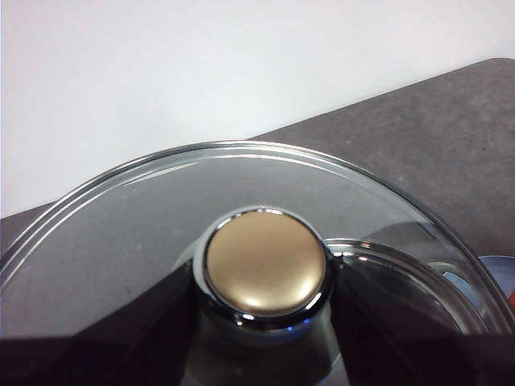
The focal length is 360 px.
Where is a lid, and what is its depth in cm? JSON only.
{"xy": [113, 247], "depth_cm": 17.5}
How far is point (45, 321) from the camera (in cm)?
15.5
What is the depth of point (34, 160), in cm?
66.5
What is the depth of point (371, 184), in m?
0.194
